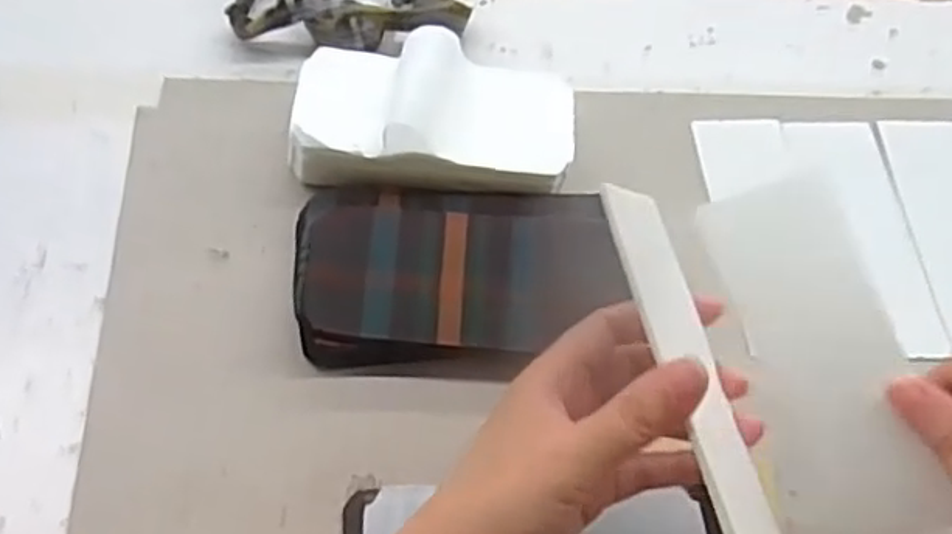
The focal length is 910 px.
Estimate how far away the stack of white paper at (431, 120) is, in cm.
49.4
